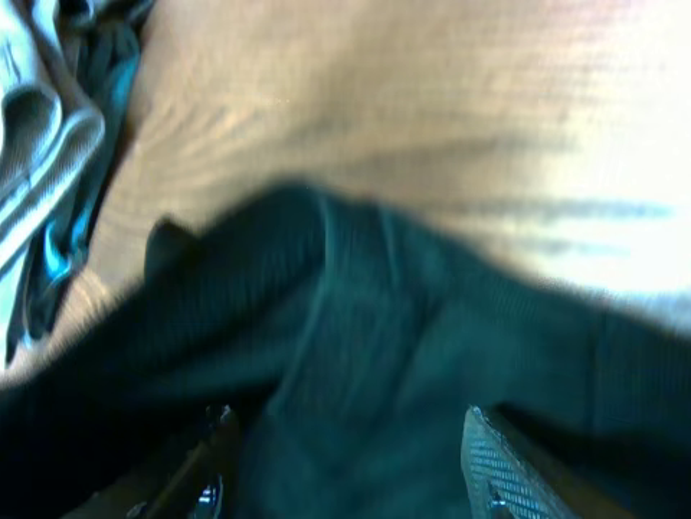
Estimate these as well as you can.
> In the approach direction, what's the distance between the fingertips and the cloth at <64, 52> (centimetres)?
about 25.7 cm
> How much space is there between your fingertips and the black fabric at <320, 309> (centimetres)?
about 7.0 cm
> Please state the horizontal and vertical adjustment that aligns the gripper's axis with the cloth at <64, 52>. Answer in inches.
7.4 in to the left and 2.7 in up
